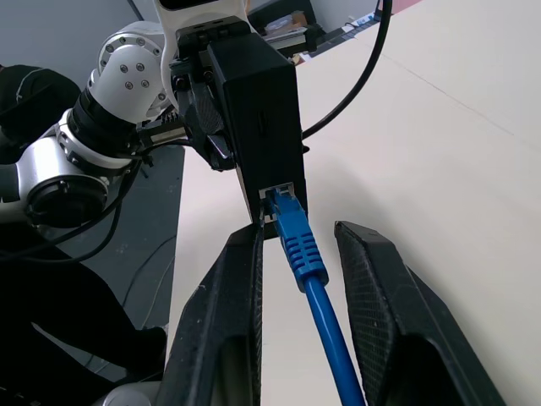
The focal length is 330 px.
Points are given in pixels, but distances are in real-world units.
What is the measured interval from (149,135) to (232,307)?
0.717 ft

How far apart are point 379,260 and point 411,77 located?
46.6cm

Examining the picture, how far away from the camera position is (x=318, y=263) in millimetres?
91

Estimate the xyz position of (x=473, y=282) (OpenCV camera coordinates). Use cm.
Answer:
(15.3, 5.8, 23.9)

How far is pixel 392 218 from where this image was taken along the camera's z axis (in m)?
0.310

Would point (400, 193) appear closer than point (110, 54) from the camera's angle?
No

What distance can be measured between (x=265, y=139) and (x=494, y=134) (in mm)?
318

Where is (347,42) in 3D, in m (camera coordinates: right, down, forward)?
(0.159, -0.301, 0.623)

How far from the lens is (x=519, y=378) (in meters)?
0.192

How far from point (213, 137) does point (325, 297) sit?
7.5 cm

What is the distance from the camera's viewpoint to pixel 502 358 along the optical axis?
201 mm

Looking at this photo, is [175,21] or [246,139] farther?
[175,21]

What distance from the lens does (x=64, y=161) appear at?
0.268m

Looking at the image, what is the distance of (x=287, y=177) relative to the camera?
0.125 m

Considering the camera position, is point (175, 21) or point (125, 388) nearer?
point (175, 21)

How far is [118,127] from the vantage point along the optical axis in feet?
0.823

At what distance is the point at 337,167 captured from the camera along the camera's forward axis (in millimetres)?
393
